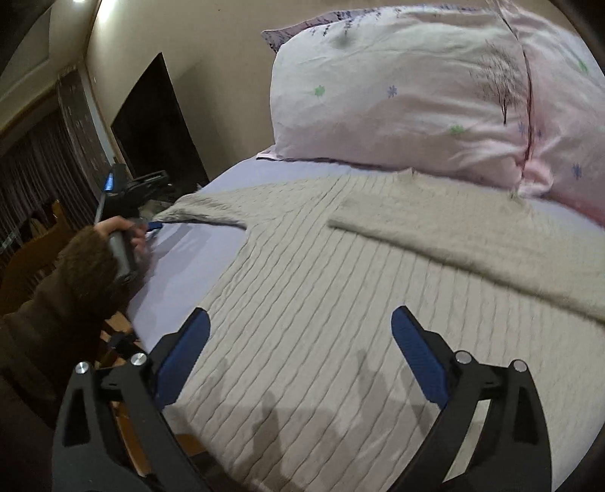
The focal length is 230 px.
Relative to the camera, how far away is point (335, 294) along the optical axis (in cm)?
23.2

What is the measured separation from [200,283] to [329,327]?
18.6 cm

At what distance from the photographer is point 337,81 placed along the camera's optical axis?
345 millimetres

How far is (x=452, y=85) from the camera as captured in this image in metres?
0.255

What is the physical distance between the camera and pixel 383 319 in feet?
0.646

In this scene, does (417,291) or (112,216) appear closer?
(417,291)

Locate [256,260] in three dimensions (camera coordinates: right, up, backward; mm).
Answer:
(-59, -11, -292)

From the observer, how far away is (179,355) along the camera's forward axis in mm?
76

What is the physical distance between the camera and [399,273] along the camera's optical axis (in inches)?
9.10

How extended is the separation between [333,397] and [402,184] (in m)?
0.330

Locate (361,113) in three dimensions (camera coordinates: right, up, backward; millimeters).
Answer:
(106, 250, -355)

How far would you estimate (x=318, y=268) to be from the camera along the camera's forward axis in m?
0.261

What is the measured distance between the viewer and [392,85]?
0.995 feet

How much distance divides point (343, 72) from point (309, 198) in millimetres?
260

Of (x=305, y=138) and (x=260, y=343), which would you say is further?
(x=305, y=138)

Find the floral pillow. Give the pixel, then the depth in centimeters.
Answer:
(416,87), 28.6 centimeters

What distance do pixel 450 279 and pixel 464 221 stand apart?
10.3 centimetres

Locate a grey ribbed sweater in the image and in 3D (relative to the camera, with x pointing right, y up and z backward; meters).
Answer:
(321, 322), at (0.018, -0.067, -0.211)

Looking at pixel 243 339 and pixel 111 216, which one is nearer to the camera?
pixel 243 339
